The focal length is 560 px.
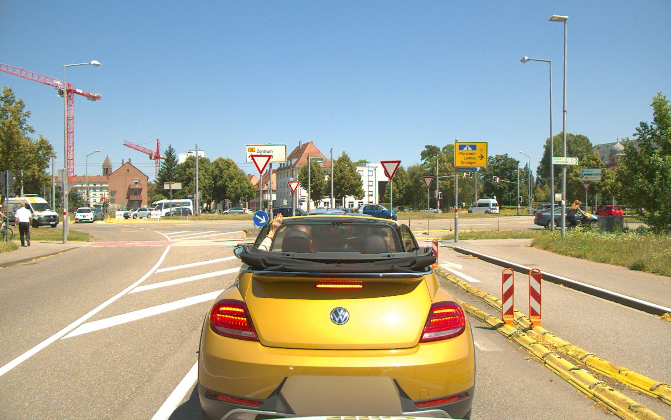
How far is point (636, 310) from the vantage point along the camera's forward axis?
8768 mm

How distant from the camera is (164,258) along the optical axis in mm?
18076

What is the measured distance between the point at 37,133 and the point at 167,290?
31.4 meters

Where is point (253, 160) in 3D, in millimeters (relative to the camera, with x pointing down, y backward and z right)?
(-1649, -21229, -3295)

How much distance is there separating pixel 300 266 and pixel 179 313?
17.1 feet

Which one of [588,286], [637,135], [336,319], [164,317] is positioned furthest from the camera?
[637,135]

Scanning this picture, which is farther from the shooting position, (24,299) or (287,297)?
(24,299)

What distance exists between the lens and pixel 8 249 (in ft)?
69.3

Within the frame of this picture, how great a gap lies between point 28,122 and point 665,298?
3853 cm

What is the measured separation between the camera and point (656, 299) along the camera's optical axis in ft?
29.9

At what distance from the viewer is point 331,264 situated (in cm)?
371

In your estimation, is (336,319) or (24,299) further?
(24,299)

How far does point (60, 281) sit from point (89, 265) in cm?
391

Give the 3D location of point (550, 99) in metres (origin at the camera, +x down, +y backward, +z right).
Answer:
(-5.94, -32.93, 12.24)

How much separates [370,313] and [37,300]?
868cm

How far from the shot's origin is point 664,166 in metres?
23.3

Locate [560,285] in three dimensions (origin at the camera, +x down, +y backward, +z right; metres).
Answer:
(1.55, -11.73, 4.55)

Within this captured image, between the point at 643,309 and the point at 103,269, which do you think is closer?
the point at 643,309

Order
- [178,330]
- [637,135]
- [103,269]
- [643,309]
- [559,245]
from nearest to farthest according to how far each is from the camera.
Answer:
[178,330] → [643,309] → [103,269] → [559,245] → [637,135]

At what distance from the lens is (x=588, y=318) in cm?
820

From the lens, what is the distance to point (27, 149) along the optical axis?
3573 cm

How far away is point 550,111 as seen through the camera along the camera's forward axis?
3290 cm

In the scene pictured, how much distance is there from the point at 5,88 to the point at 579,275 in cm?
3633
